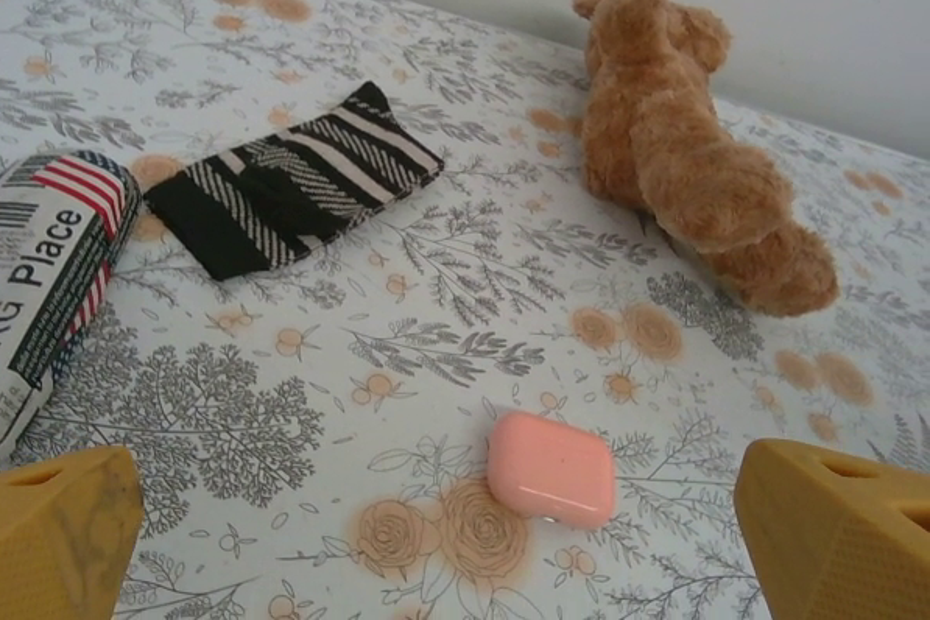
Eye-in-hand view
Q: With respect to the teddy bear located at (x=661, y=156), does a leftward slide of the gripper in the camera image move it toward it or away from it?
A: Away from it.
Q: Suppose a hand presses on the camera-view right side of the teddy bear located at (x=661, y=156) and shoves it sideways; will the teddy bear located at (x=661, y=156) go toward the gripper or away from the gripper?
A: Toward the gripper.
